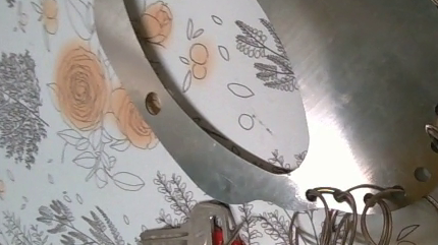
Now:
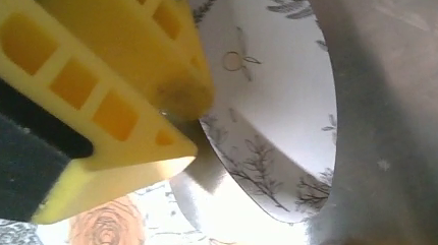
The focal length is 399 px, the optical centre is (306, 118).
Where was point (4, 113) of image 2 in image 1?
moved
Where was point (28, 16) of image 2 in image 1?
out of view
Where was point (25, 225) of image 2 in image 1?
[32, 116]
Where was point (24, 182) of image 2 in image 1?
out of view
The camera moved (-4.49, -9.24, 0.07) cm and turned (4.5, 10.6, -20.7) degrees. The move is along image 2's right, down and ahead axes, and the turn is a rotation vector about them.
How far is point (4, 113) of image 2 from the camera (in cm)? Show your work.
Match in image 1: it moved, so can't triangulate
Estimated depth ≈ 6.9 cm
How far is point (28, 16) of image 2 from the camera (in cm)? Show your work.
Match in image 1: out of view, so can't triangulate
Estimated depth ≈ 7.8 cm
